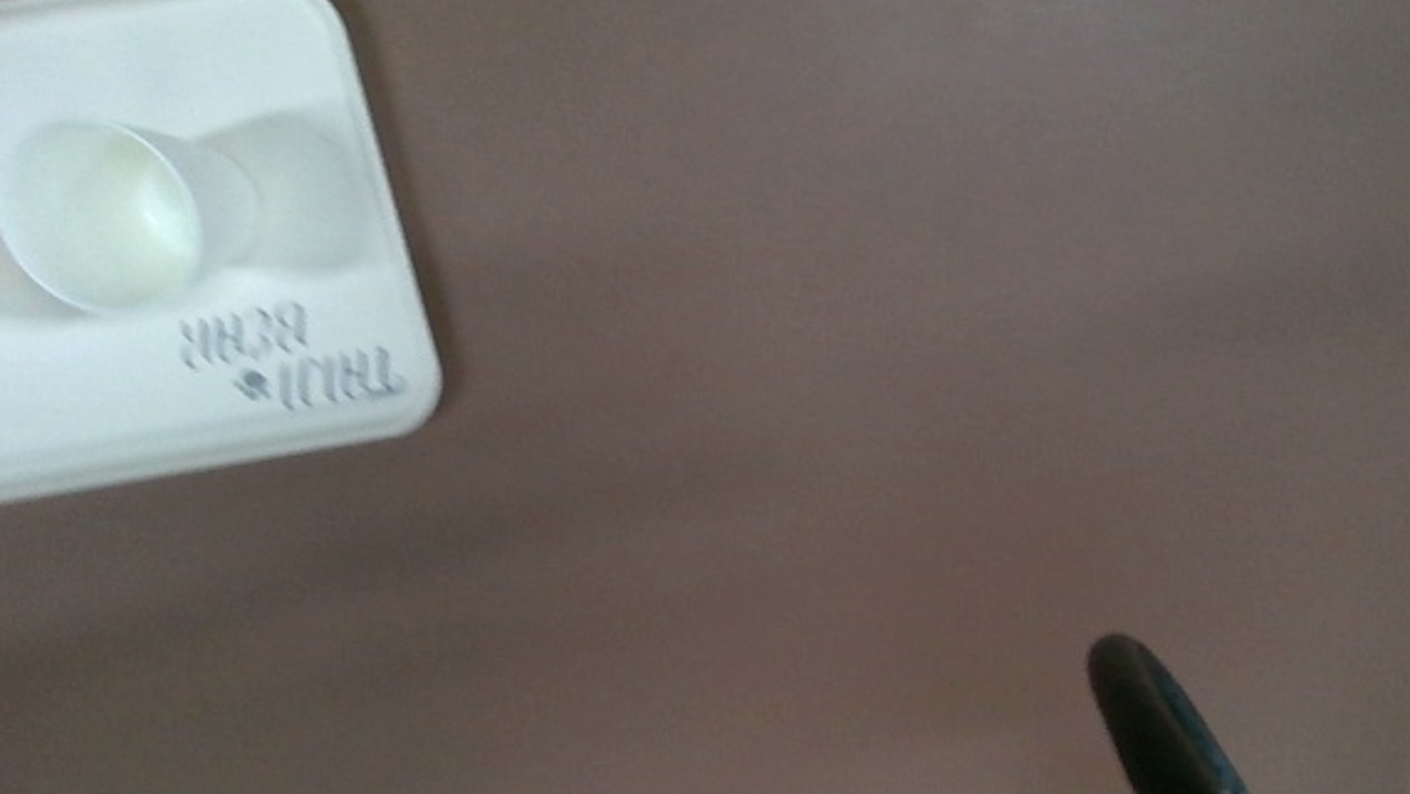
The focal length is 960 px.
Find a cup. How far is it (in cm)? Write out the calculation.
Position in the image: (117, 216)
Opposite edges: (129, 127), (129, 305)
Span in pixels = 305 − 127 = 178 px
Physical span ≈ 8.4 cm
Distance = focal length × physical span / span in pixels = 960 × 8.4 / 178 = 45.3 cm
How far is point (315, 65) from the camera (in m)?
0.44
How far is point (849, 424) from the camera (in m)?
0.52
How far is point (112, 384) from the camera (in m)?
0.48
